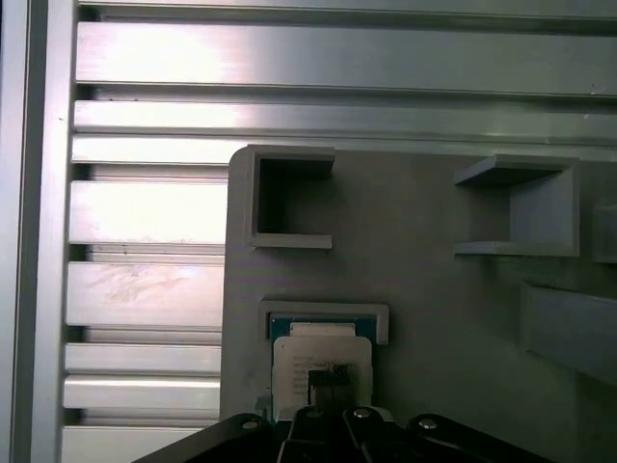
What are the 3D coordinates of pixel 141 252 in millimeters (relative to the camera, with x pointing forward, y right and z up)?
(188, -82, -8)

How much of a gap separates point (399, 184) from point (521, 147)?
0.068 m

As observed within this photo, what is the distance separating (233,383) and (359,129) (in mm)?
136

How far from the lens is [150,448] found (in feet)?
0.601

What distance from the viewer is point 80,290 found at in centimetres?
18.6

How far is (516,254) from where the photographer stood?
143 mm

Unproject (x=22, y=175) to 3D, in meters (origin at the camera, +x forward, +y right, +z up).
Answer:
(0.188, -0.141, 0.030)

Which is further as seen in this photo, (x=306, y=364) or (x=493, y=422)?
(x=493, y=422)

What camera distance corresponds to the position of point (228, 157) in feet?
0.622

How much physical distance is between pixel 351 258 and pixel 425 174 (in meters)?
0.054

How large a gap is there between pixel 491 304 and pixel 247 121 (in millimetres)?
148

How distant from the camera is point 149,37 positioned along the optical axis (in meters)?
0.190

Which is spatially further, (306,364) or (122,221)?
(122,221)

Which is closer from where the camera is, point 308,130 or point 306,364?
point 306,364

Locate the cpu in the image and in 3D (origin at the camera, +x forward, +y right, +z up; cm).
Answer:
(323, 370), at (15.7, 0.7, -5.6)

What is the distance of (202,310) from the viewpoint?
0.613 ft

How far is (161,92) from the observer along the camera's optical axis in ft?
0.627

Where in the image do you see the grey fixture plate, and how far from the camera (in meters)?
[434, 319], 0.181 meters

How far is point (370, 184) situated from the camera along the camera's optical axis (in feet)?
0.598
